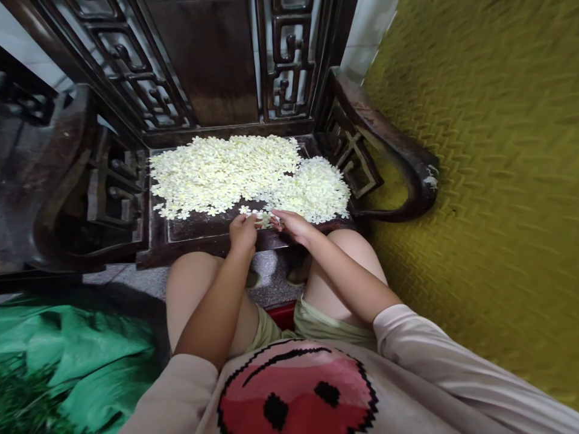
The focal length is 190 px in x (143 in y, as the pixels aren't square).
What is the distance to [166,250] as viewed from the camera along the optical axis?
0.469 metres

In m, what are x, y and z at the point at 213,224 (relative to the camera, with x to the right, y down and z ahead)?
(-0.210, 0.028, 0.509)

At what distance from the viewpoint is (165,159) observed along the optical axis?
53.7cm

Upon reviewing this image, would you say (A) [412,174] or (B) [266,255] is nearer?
(A) [412,174]

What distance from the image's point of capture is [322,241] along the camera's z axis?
345 mm

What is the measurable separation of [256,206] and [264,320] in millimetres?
359

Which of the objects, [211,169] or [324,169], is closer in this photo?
[211,169]

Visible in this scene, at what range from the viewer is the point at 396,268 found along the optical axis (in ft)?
1.575

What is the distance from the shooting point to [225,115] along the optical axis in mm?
524

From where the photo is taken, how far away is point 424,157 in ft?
1.089

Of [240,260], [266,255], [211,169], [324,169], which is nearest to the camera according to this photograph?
[240,260]

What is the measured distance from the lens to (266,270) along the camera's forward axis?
2.603 ft

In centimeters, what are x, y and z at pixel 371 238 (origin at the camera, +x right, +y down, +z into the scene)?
(23.9, 8.3, 57.6)

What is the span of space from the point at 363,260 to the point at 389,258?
15.3 cm

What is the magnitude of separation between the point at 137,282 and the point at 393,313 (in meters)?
0.906

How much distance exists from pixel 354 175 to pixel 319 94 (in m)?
0.314

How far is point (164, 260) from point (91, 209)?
21.5 centimetres

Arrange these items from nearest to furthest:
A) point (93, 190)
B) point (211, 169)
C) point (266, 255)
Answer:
point (93, 190) < point (211, 169) < point (266, 255)

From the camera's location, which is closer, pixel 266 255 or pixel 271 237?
pixel 271 237

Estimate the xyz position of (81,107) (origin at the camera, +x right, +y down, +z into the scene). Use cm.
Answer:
(-42.1, -29.2, 35.7)

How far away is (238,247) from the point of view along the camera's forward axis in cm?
31.4

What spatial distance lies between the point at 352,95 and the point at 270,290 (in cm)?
85.6

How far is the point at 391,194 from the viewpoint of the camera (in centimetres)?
46.9
